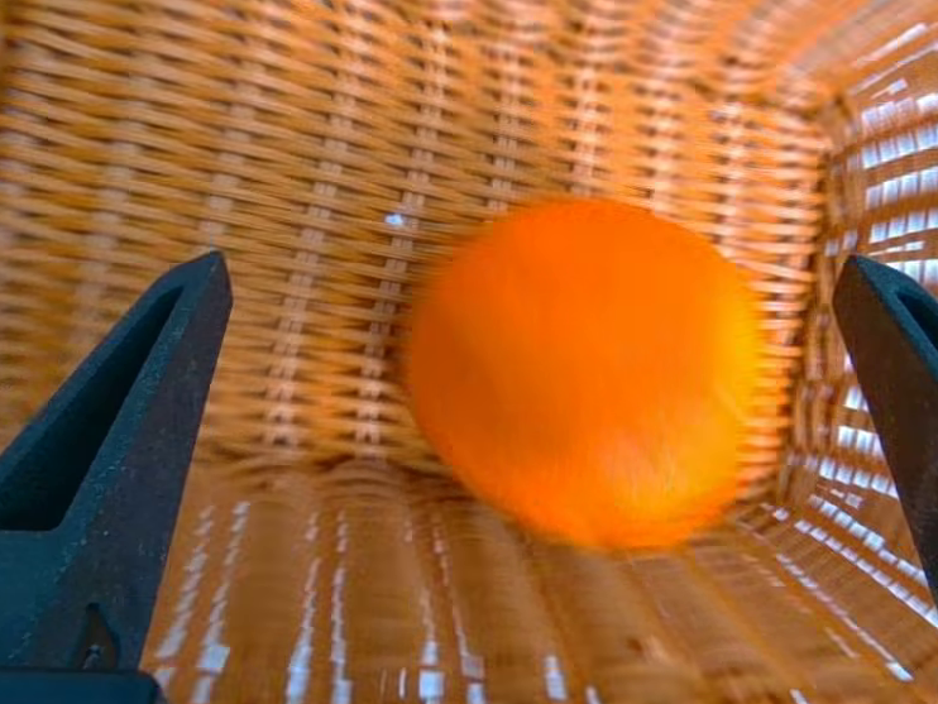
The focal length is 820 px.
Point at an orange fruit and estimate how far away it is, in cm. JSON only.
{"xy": [584, 330], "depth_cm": 14.6}
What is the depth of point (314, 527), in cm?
18.6
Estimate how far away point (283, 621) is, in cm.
15.9
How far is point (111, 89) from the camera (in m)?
0.20
